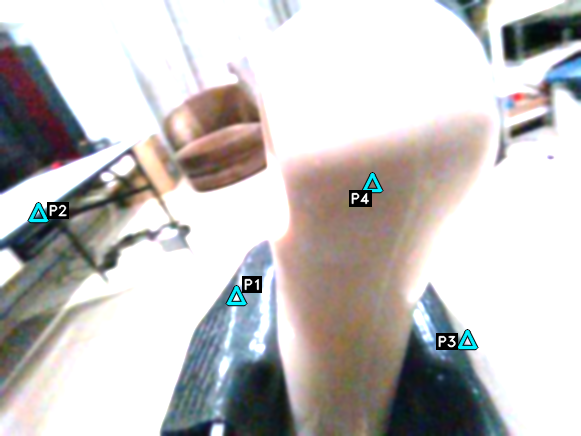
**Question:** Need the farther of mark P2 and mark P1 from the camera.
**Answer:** mark P2

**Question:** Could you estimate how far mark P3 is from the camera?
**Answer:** 0.064 m

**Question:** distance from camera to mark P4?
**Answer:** 0.047 m

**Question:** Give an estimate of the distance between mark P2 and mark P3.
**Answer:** 1.137 m

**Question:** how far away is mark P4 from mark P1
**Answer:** 0.032 m

